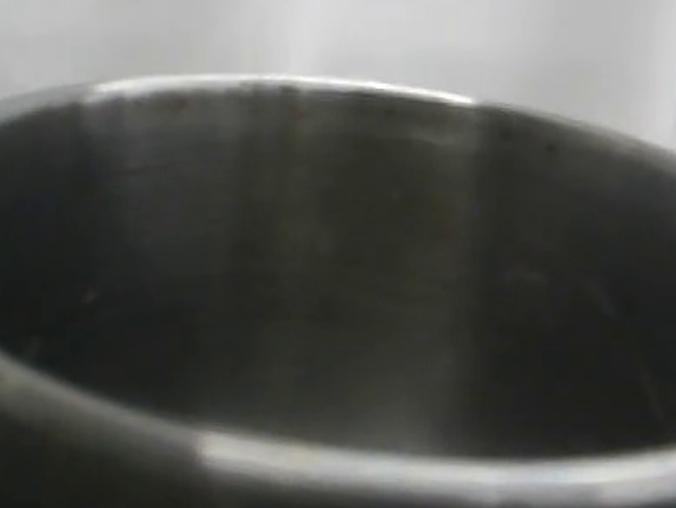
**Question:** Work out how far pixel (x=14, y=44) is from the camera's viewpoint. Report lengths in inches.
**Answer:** 8.7 inches

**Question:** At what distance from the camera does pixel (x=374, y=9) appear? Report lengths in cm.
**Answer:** 25.8 centimetres

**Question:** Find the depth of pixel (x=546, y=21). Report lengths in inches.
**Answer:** 11.2 inches

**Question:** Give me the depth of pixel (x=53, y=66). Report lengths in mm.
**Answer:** 228 millimetres

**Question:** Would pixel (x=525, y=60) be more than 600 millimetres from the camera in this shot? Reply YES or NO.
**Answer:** NO

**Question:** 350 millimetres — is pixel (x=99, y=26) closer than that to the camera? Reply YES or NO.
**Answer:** YES

